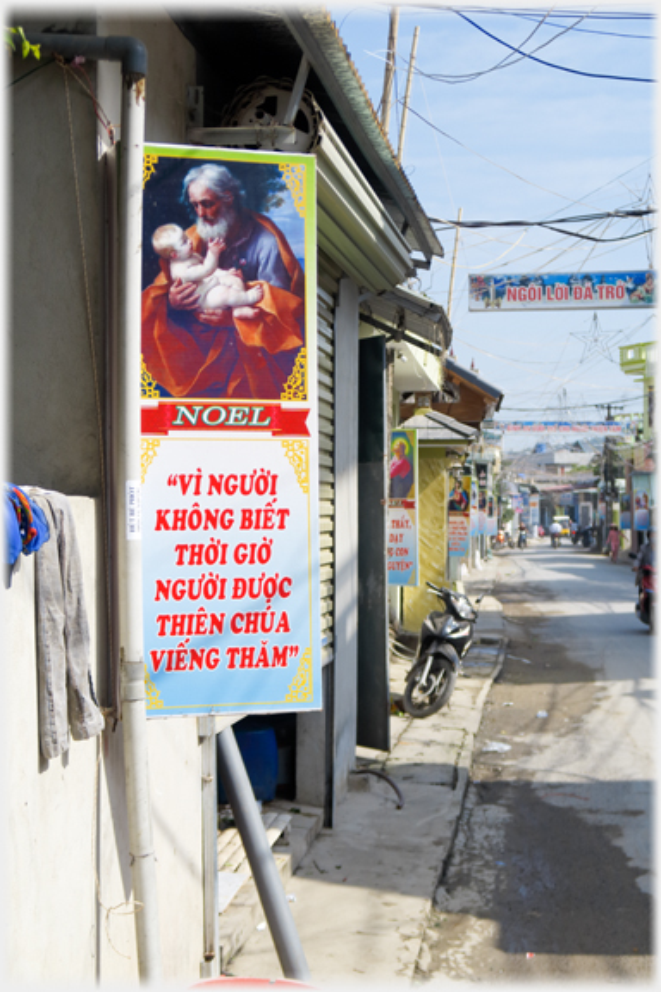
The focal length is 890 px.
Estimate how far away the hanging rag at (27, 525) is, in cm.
266.6
